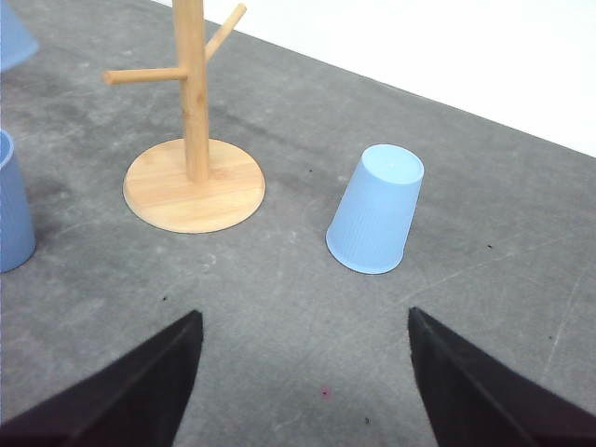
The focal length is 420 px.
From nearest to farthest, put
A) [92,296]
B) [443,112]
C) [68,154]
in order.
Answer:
[92,296] → [68,154] → [443,112]

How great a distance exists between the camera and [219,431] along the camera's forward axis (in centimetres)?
30.1

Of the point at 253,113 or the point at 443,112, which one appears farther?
the point at 443,112

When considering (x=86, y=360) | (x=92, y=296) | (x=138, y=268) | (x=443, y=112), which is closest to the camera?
(x=86, y=360)

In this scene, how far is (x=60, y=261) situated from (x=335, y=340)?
0.840 ft

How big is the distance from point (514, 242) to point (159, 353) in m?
0.47

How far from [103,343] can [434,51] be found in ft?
1.97

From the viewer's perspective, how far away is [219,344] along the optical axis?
34.7 centimetres

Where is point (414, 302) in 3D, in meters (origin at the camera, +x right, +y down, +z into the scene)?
(0.104, 0.076, 0.404)

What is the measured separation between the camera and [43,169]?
18.04 inches

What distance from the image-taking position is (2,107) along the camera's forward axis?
523 mm

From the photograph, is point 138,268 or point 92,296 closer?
point 92,296

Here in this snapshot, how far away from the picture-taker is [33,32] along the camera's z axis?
2.195ft

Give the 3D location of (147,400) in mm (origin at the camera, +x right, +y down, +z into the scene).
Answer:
(-33, 37, 88)

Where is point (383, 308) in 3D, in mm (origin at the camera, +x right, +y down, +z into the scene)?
(72, 81, 394)

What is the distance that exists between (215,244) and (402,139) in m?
0.32

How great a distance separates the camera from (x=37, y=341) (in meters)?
0.33

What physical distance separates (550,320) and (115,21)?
789 millimetres

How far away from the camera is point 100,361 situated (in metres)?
0.32

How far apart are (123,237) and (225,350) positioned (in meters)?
0.16

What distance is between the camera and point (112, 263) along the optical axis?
0.39m

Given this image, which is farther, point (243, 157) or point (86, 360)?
point (243, 157)

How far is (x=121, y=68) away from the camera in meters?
0.63
